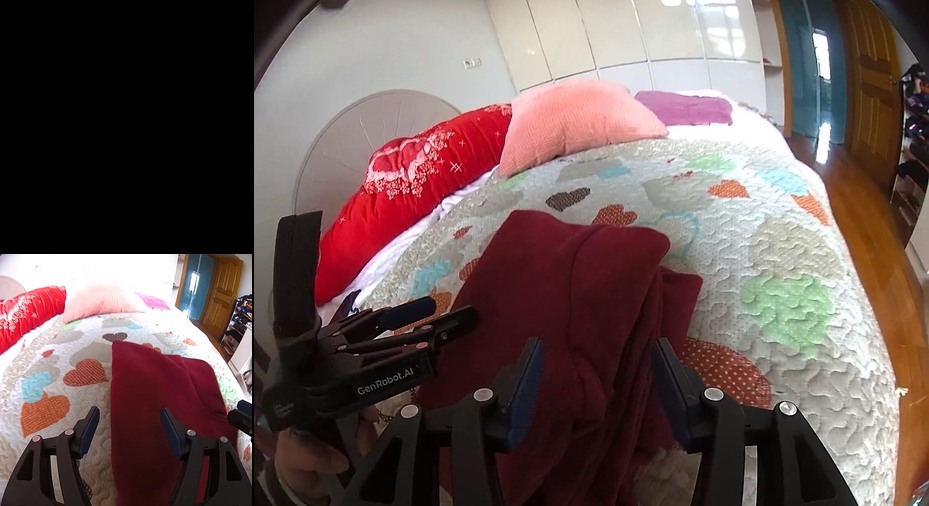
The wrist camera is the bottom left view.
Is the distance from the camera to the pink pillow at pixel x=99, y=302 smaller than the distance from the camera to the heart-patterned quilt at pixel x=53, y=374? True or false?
false
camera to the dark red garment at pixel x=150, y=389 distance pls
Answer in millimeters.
about 151mm
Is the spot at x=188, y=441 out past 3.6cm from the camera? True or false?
true
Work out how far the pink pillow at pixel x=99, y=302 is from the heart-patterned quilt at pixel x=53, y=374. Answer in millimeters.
about 378mm
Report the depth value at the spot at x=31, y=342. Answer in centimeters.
about 33.4cm
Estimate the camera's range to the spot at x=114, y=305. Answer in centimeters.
about 46.9cm
